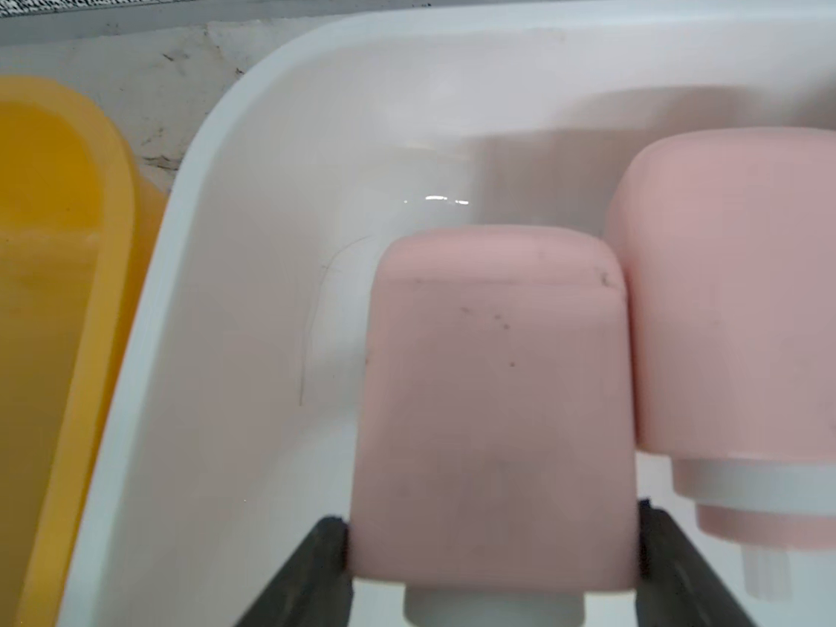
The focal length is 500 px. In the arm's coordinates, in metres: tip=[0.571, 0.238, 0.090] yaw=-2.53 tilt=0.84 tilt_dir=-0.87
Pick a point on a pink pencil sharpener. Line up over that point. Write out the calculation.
Pink pencil sharpener: at (494, 419)
Going straight down, the gripper lands at: (493, 548)
Offset right in the picture ≈ 0.002 m
Offset up in the picture ≈ 0.020 m
Picture right, in the arm's axes = (cos(yaw), sin(yaw)) = (cos(-2.53), sin(-2.53)) = (-0.819, -0.574)
Picture up, in the arm's axes = (-sin(yaw), cos(yaw)) = (0.574, -0.819)
Move = offset right × picture right + offset up × picture up = 0.002 × (-0.819, -0.574) + 0.020 × (0.574, -0.819) = (0.010, -0.018) m
New position = tip + move = (0.571, 0.238) + (0.010, -0.018) = (0.581, 0.220) m
Length of the move = √(0.010² + (-0.018)²) = 0.021 m
Lined up to begin with (within 0.02 m)? 0.021 ≥ 0.02, so no
